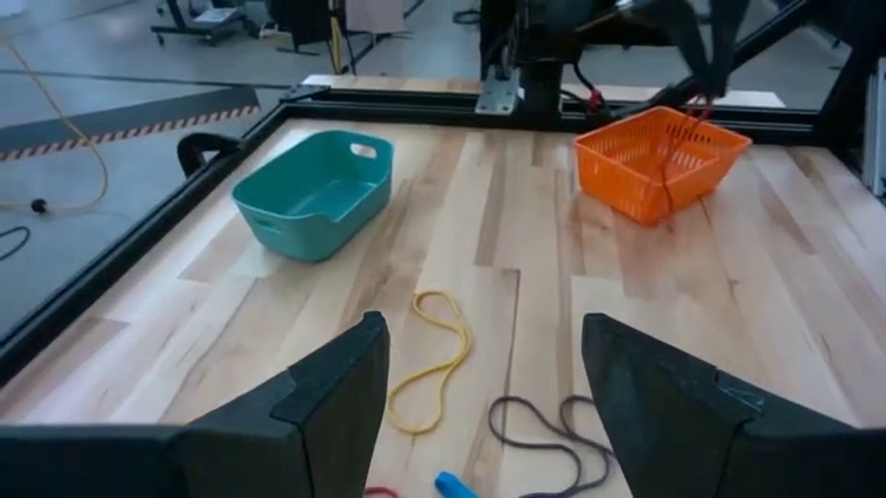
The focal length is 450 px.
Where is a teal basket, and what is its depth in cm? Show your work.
Position in the image: (309, 199)
Edge pixels: (256, 237), (392, 147)
Size in the image = √((392 - 256)² + (237 - 147)²) = 163 px
Real size ≈ 16.5 cm
Depth = focal length × real size / size in the image = 450 × 16.5 / 163 = 45.6 cm
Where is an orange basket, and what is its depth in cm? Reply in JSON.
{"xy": [623, 151], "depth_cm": 51.9}
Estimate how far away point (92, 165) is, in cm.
241.9
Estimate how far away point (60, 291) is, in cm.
37.4
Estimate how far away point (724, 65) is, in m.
0.29
